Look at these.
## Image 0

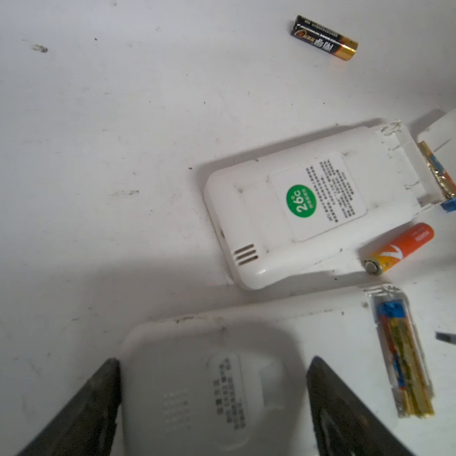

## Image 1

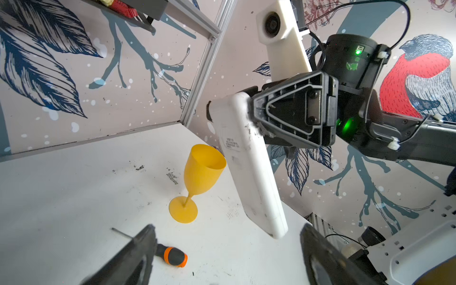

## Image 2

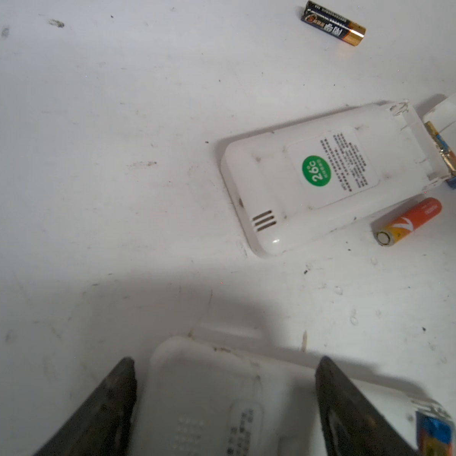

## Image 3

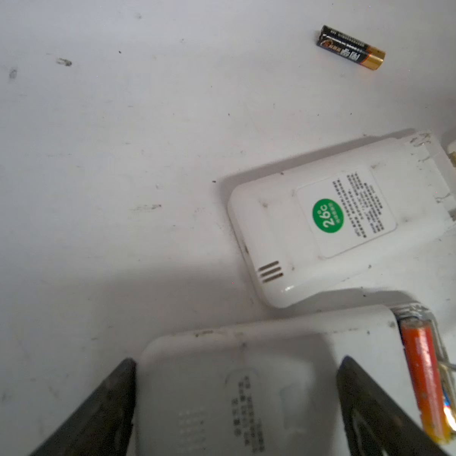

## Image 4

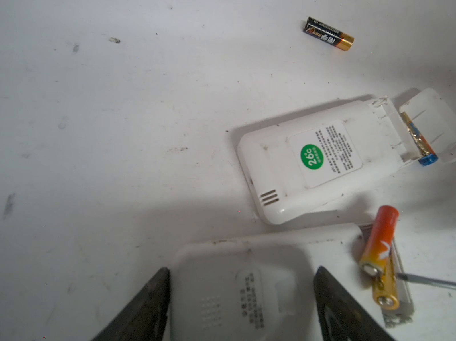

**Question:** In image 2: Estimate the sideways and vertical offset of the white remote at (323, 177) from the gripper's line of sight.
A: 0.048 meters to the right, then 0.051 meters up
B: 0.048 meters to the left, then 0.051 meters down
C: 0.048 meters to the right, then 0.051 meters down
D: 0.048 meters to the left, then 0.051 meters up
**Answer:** A: 0.048 meters to the right, then 0.051 meters up

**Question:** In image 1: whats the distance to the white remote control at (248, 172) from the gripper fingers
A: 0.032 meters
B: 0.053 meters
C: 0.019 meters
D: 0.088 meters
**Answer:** B: 0.053 meters

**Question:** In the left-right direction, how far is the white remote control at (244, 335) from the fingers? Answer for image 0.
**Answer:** 0.013 meters to the right

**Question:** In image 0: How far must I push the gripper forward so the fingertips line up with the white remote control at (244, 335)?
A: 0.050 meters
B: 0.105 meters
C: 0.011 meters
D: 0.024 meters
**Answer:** C: 0.011 meters

